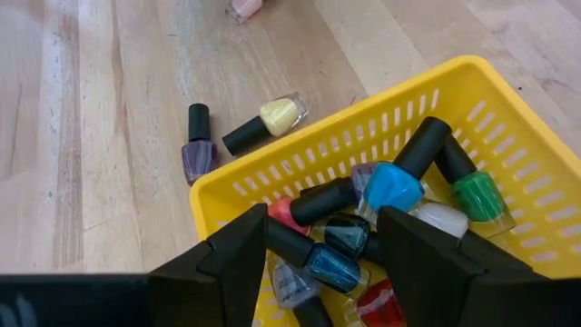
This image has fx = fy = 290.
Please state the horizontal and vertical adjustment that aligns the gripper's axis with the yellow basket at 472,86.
0.075 m right and 0.042 m up

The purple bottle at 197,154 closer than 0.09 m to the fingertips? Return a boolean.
false

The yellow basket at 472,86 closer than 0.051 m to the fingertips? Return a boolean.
false

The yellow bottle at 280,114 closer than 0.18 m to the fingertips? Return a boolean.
true

